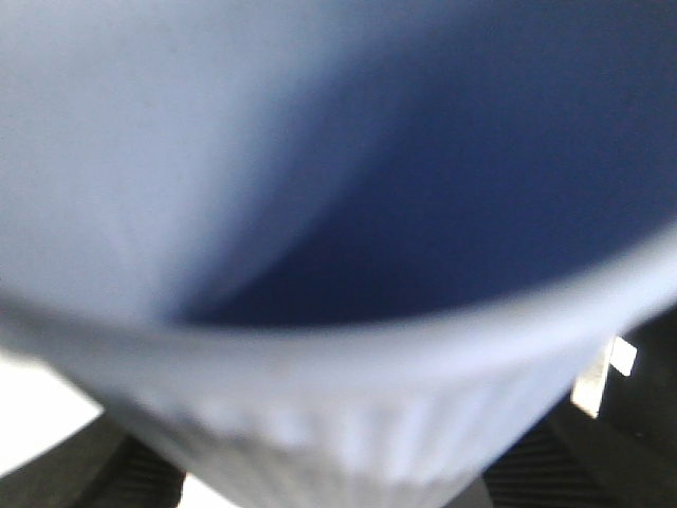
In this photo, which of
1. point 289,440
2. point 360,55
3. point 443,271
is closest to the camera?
point 289,440

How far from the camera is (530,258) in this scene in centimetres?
11.6

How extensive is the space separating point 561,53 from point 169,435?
9.4 centimetres

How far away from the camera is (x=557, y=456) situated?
2.91 inches

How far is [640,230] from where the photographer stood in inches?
4.71

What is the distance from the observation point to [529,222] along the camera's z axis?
0.114 metres

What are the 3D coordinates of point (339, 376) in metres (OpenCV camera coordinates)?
(0.000, 0.017, 0.065)

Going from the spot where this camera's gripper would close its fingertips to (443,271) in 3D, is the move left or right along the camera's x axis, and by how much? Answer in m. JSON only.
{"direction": "right", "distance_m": 0.020}

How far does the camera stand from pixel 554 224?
116mm

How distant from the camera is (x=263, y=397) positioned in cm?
9.2

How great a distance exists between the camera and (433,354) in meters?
0.088

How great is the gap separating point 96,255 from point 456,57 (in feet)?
0.224

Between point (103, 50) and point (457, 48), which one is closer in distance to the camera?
point (103, 50)

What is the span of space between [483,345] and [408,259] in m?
0.037

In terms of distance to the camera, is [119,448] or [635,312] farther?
[635,312]

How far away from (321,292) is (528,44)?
0.060m

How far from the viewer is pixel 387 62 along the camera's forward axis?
8.9cm

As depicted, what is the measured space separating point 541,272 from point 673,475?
57 mm

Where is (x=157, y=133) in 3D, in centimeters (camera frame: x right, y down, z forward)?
(-2.4, -1.5, 7.1)

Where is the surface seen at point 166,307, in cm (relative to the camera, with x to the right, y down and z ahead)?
(-2.6, 1.0, 8.0)

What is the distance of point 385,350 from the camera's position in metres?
0.085

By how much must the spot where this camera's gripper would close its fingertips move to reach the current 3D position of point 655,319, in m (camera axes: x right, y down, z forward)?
(0.131, 0.001, 0.104)

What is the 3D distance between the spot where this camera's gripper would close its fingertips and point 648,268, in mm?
73

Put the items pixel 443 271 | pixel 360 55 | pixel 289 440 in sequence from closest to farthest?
pixel 289 440 → pixel 360 55 → pixel 443 271

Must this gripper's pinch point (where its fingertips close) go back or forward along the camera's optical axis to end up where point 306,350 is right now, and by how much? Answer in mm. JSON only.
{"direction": "back", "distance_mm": 35}
